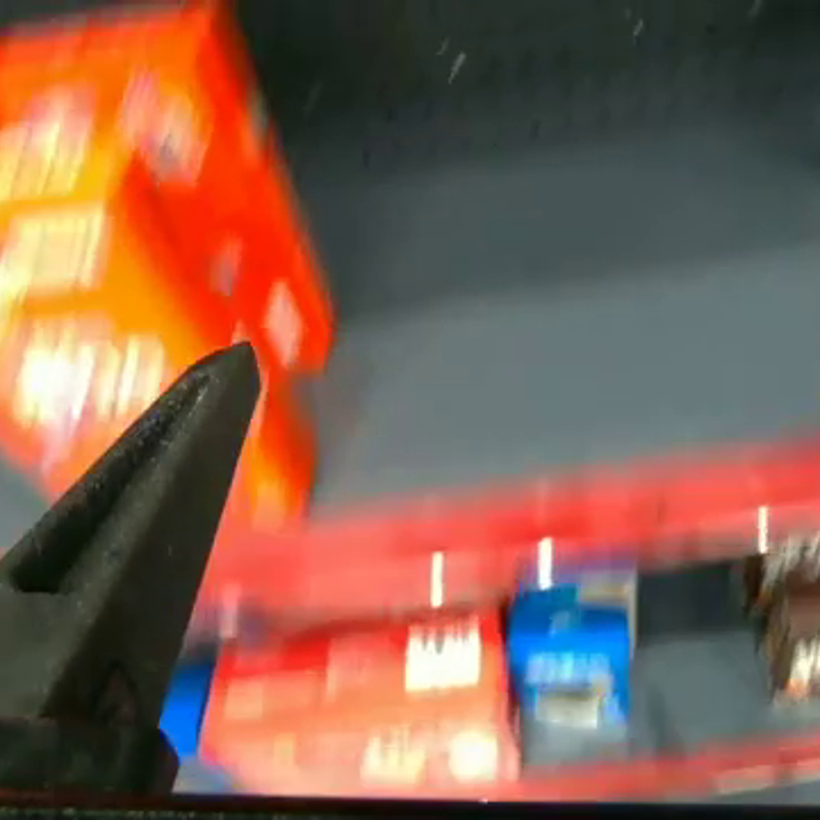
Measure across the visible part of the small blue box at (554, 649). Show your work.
True size: about 9.7 cm
Endpoints: (509, 649), (632, 649)
Size in the image = 632 - 509 = 123 px
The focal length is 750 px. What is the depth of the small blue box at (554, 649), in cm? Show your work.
Distance from the camera = focal length * true size / size in the image = 750 * 9.7 / 123 = 59.1 cm
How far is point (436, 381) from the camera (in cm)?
39.1
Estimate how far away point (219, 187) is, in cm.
33.3
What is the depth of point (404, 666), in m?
0.588
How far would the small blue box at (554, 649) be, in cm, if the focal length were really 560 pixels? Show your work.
Distance from the camera = focal length * true size / size in the image = 560 * 9.7 / 123 = 44.2 cm
